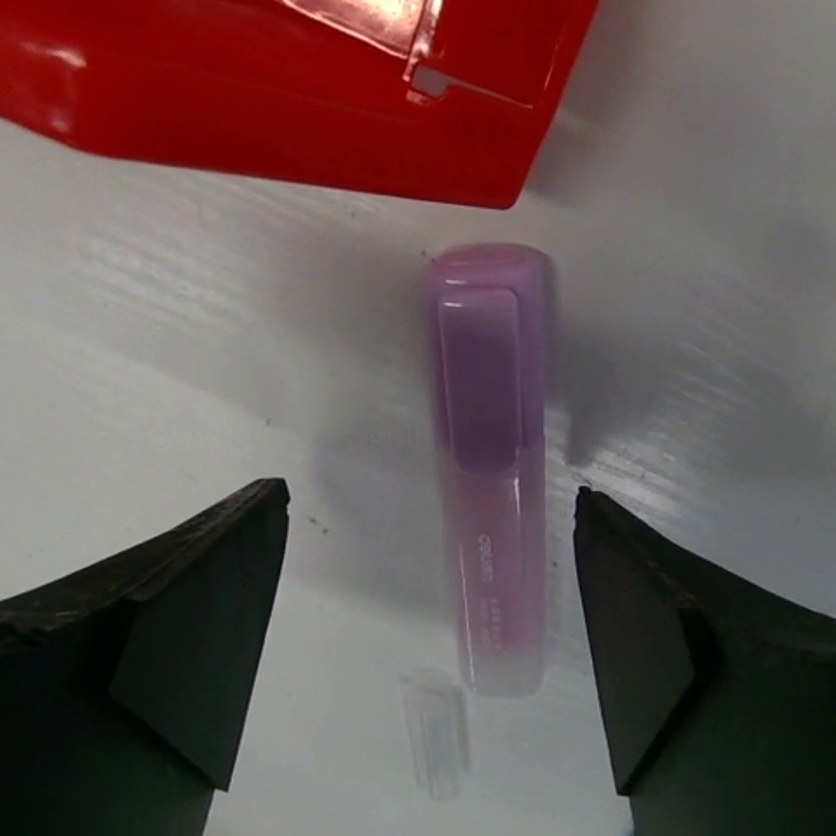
the lilac stick at 492,457 forward distance from tips along the gripper's pointing direction - 0.9 cm
the lilac stick at 492,457 lateral position vs fingertips - right 1.5 cm
distance, fingertips to the red bin block at 244,105 - 9.5 cm
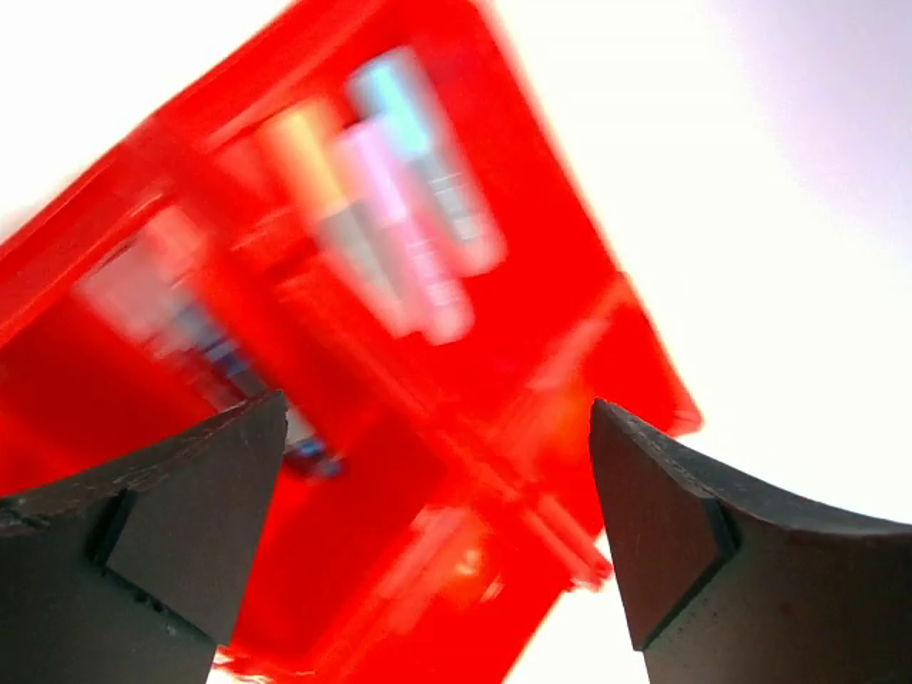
the lilac stick at 406,242 forward distance from tips along the gripper's pointing direction - 13.6 cm
the orange stick at 307,158 lateral position vs fingertips - left 6.0 cm
distance, fingertips to the light-blue stick at 429,158 - 17.1 cm
